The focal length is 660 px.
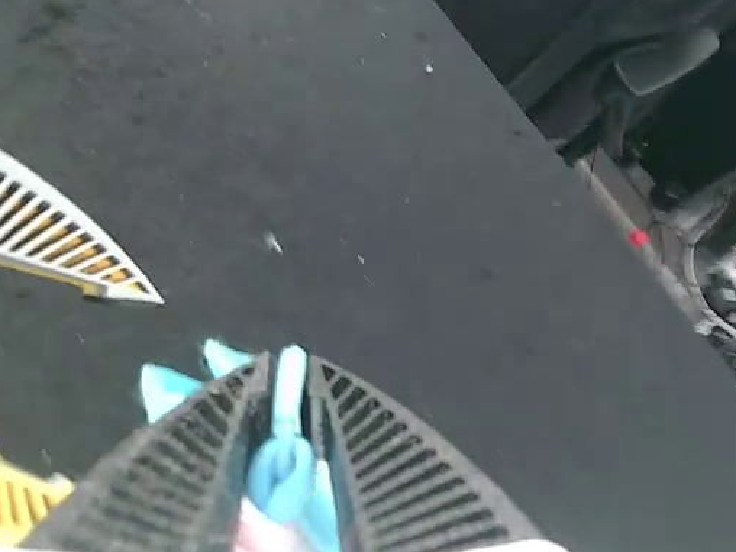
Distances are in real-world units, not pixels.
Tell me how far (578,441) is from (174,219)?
0.269m

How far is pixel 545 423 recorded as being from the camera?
1.316 feet

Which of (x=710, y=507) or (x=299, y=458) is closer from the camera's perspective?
(x=299, y=458)

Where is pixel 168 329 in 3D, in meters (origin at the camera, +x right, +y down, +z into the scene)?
(-0.100, 0.027, 0.328)

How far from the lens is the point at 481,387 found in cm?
39.3

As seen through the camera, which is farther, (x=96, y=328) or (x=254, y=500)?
(x=96, y=328)

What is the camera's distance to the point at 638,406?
434 mm

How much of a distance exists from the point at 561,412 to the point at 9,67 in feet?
1.216

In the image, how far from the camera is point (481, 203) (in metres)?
0.445

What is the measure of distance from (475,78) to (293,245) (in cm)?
20.9

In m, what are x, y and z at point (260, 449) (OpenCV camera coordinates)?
(-0.019, 0.030, 0.116)

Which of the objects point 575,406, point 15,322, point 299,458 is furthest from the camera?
point 575,406

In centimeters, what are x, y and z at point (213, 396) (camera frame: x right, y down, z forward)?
(-2.6, 2.1, 11.2)

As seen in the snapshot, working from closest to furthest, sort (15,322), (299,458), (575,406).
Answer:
(299,458) < (15,322) < (575,406)

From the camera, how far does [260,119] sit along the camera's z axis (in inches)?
15.60

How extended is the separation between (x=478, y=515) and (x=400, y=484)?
11mm

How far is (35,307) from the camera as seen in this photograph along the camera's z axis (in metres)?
0.306

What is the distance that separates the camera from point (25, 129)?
334 mm

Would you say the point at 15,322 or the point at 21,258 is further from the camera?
the point at 15,322

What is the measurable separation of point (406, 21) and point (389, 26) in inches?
0.70

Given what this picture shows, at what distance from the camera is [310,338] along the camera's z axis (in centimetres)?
35.9

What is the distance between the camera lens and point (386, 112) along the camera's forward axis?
17.34 inches

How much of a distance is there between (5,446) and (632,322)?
383 millimetres
